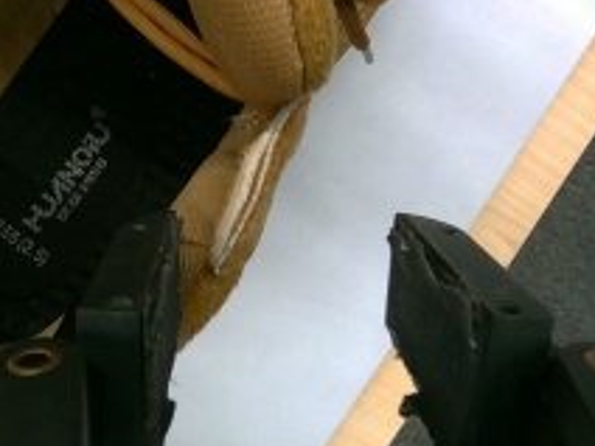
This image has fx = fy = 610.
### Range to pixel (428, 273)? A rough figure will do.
9cm

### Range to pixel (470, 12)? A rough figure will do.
26cm

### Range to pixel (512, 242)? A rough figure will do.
30cm

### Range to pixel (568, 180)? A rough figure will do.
97cm

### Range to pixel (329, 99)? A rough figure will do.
26cm

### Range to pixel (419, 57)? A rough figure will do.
26cm

